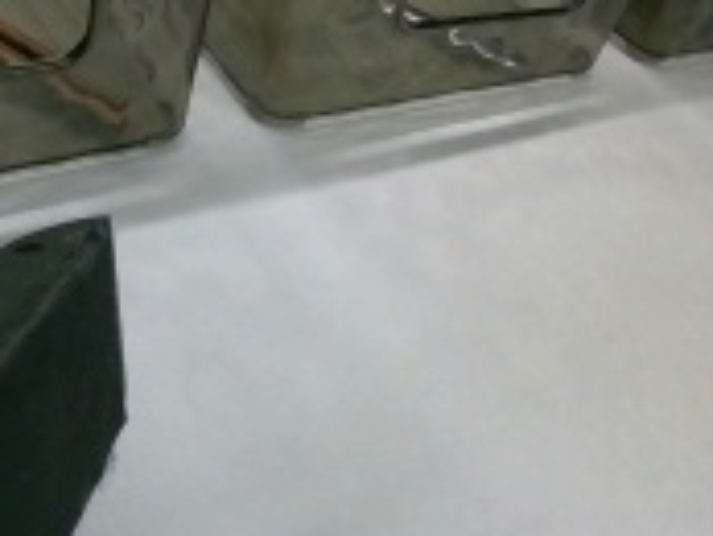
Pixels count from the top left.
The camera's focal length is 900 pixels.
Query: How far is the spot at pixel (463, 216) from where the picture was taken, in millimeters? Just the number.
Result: 255
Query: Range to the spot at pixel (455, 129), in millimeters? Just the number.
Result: 285
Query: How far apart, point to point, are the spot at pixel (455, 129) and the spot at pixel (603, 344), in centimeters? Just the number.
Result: 8.8
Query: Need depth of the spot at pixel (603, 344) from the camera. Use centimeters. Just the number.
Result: 23.3
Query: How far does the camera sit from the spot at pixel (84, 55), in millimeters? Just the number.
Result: 200
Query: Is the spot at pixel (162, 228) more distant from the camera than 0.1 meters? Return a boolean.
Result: True
